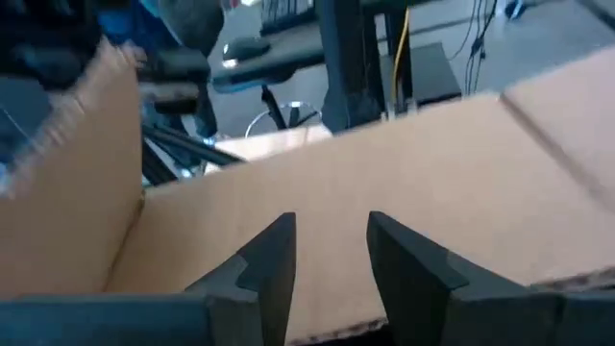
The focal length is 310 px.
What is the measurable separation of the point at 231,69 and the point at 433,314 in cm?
91.5

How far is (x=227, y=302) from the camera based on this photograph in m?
0.037

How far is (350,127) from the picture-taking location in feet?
1.344

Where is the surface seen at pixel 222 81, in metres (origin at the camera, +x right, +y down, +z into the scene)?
(-0.243, -0.270, 0.902)

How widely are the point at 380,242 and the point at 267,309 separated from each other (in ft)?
0.145

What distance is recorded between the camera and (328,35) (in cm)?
34.7

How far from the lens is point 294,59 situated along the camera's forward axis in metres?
0.838

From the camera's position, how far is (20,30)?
0.171 metres

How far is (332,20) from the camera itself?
13.06 inches

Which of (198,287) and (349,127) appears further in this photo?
(349,127)

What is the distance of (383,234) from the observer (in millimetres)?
89

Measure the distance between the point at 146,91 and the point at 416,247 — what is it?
0.206 meters

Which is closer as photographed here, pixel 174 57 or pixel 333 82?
pixel 174 57

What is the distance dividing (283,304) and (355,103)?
1.147 feet

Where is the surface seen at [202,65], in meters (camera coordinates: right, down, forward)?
(-0.075, -0.078, 0.224)

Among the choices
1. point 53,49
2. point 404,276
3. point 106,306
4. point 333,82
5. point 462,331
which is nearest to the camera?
point 106,306

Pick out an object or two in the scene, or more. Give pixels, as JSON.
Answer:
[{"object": "box wall", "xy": [404, 173]}]

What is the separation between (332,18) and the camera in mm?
330
